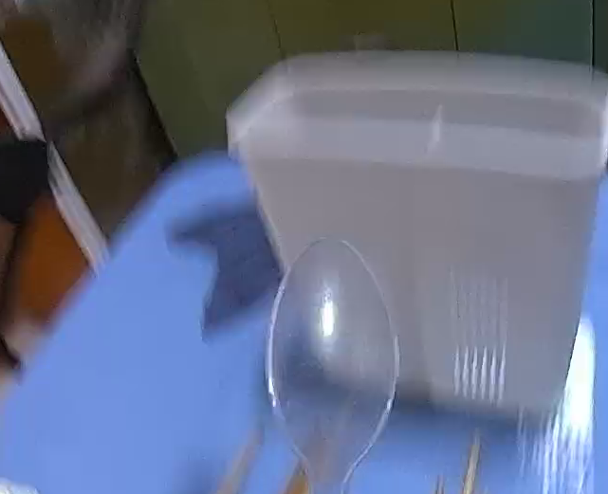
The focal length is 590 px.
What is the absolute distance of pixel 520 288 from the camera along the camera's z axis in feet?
0.738

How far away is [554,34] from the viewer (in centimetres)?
148.9

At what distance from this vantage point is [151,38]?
154.7cm

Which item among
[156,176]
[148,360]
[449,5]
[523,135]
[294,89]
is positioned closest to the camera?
[523,135]

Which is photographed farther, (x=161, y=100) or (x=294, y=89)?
(x=161, y=100)

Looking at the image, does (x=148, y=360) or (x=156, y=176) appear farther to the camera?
(x=156, y=176)

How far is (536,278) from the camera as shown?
0.218 metres

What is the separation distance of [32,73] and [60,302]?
62.4 centimetres

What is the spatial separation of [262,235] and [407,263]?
228mm

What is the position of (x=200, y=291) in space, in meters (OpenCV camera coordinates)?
(-0.075, 0.031, 0.423)

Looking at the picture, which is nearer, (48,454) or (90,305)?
(48,454)

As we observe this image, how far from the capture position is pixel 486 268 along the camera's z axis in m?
0.226

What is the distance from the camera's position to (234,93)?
5.485 ft

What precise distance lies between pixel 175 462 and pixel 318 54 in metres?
1.443

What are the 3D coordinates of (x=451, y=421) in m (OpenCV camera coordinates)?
(0.078, 0.090, 0.291)

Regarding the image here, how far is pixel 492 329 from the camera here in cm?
24.9

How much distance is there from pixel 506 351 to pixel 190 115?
1.595 meters

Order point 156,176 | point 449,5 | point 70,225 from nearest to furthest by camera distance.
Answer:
point 70,225 → point 449,5 → point 156,176

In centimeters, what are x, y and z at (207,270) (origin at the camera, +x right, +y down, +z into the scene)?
(-7.3, 1.7, 44.1)

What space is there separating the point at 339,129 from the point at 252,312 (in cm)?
16.1

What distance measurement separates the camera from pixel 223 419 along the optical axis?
0.328m

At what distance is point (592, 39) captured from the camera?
148.5 centimetres

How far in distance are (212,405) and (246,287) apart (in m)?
0.101
